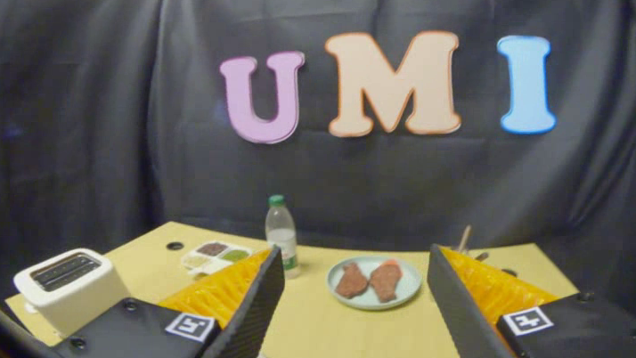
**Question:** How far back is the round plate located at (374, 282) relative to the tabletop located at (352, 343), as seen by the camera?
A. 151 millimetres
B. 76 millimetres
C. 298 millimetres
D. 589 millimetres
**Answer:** A

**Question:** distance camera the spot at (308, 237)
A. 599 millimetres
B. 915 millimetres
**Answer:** B

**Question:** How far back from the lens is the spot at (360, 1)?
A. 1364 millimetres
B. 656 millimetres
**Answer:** B

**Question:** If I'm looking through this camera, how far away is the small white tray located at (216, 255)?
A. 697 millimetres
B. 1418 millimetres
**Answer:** A

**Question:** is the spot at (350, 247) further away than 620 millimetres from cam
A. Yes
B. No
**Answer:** A

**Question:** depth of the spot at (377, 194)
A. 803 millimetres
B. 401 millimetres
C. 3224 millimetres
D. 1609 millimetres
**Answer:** A

